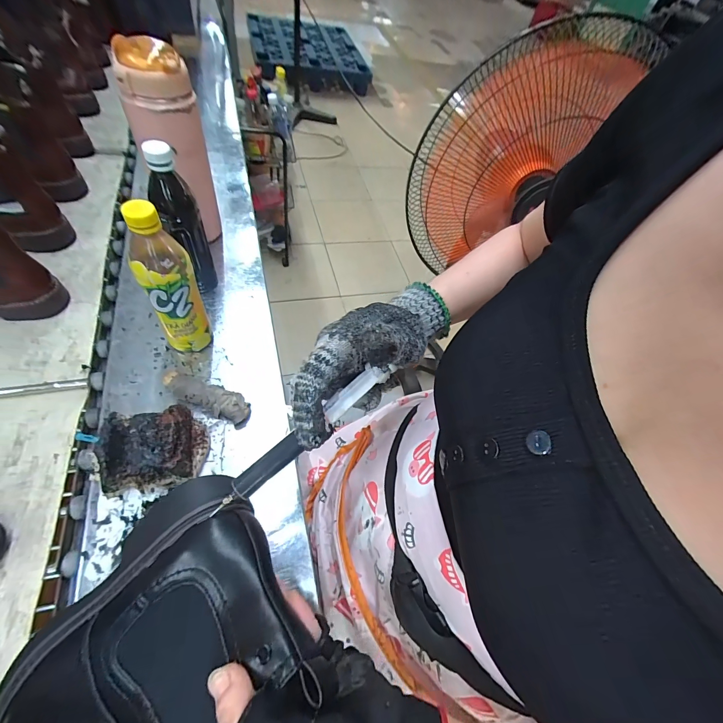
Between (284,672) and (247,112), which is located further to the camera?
(247,112)

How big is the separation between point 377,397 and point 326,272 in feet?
4.896

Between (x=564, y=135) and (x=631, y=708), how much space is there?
747 mm

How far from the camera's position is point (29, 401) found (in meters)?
0.440

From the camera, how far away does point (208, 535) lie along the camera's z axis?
0.752 feet

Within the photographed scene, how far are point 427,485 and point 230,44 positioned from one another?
98.31 inches

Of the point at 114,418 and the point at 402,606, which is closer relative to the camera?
the point at 402,606

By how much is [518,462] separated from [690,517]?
58 millimetres

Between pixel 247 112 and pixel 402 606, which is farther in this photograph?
pixel 247 112

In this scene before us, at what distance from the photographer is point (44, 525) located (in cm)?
36.9

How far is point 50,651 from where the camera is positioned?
22.2cm

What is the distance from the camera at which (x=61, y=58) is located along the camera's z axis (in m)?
0.741

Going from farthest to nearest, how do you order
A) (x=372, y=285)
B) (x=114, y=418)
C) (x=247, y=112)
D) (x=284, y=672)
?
(x=372, y=285) > (x=247, y=112) > (x=114, y=418) > (x=284, y=672)

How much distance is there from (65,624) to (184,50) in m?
1.574

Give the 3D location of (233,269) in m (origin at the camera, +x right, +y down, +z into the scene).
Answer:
(-0.235, -0.169, 0.598)

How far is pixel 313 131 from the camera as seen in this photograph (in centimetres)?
243.3

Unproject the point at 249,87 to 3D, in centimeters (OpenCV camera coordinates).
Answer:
(-38.5, -93.9, 112.1)

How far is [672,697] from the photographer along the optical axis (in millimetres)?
110

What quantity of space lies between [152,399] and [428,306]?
0.388m

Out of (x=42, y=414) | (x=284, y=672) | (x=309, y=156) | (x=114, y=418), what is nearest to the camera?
(x=284, y=672)

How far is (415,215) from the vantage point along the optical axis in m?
0.687

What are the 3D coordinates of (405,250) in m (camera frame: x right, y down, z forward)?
(0.254, -0.637, 1.880)

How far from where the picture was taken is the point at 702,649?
10.4 cm
